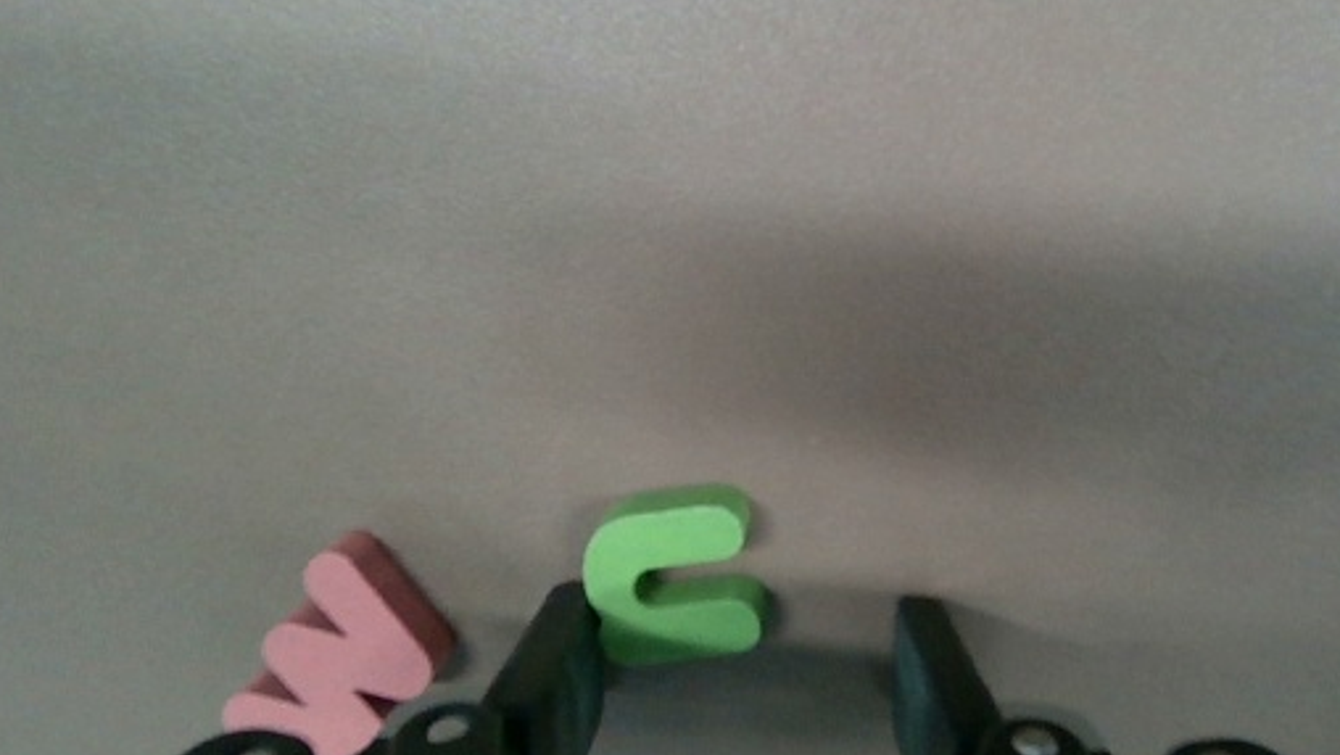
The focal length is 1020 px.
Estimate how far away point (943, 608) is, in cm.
14.8
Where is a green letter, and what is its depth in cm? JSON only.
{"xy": [660, 621], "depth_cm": 14.6}
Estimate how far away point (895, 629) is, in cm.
15.1
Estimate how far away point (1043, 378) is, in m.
0.14
